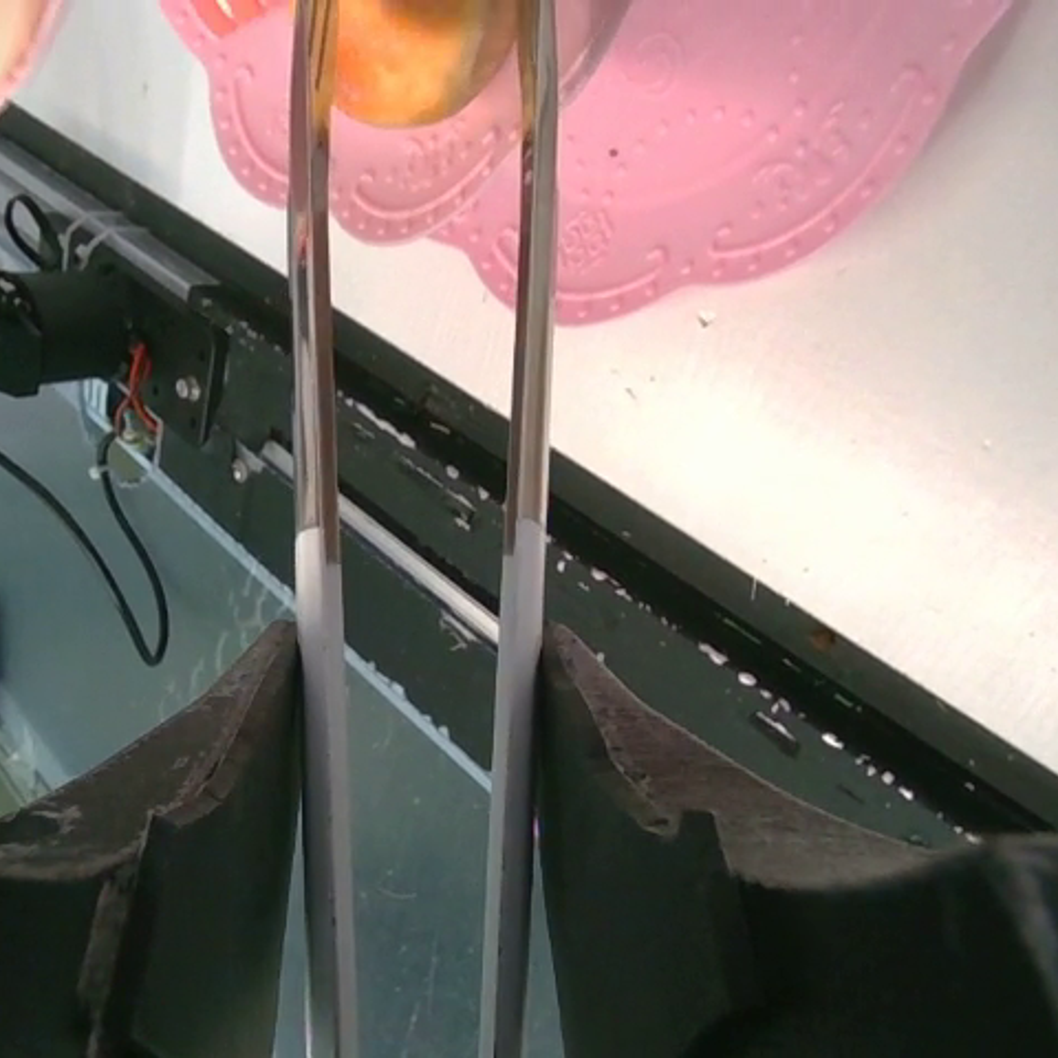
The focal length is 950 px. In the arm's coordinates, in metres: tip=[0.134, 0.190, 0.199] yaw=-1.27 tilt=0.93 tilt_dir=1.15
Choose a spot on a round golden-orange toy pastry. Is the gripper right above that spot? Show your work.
Round golden-orange toy pastry: pixel (417, 62)
Where the gripper would land: (889, 435)
Offset right in the image: about -0.069 m
Offset up in the image: about 0.094 m
Image right, in the arm's axes = (cos(yaw), sin(yaw)) = (cos(-1.27), sin(-1.27)) = (0.296, -0.955)
Image up, in the arm's axes = (-sin(yaw), cos(yaw)) = (0.955, 0.296)
Move = offset right * image right + offset up * image up = -0.069 * (0.296, -0.955) + 0.094 * (0.955, 0.296) = (0.069, 0.094) m
Target = tip + move = (0.134, 0.190) + (0.069, 0.094) = (0.203, 0.284) m
Length of the move = sqrt(0.069^2 + 0.094^2) = 0.117 m
Lined up (within 0.02 m)? 0.117 >= 0.02, so no
